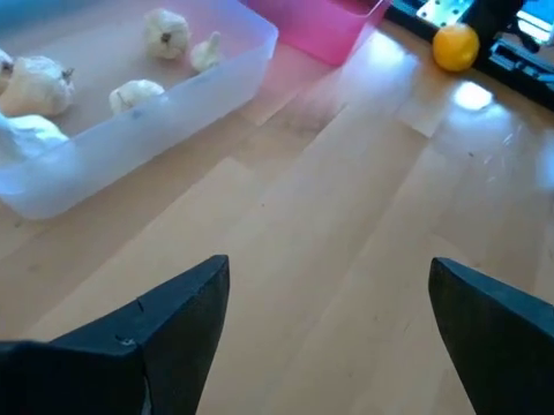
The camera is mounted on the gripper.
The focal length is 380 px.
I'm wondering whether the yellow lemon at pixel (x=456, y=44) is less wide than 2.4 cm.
no
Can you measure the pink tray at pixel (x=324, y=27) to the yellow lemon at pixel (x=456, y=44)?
18.0 cm
